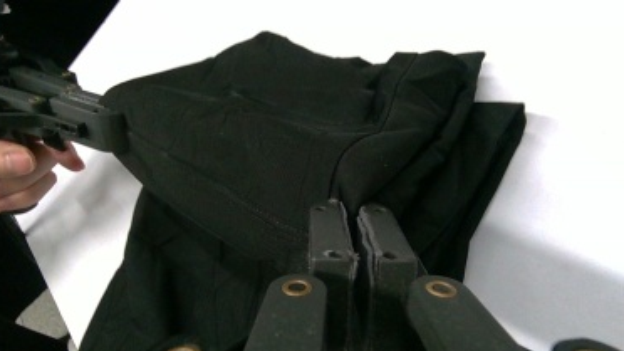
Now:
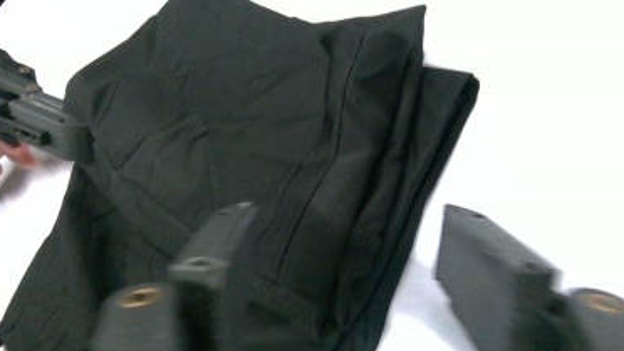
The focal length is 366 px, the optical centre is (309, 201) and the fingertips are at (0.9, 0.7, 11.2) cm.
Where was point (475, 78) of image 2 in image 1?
[525, 111]
